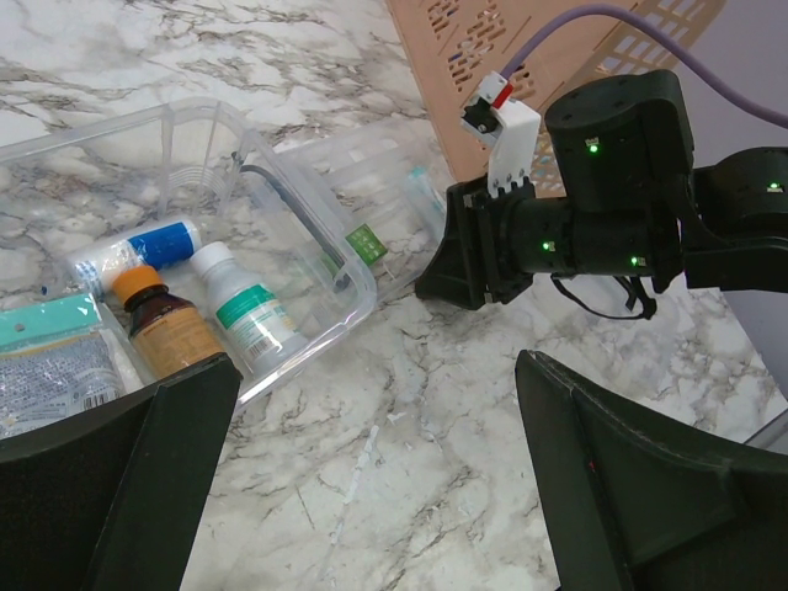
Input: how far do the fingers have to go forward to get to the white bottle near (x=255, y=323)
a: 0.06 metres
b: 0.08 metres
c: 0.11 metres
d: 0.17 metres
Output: c
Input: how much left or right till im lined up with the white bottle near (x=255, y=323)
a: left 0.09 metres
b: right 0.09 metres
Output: a
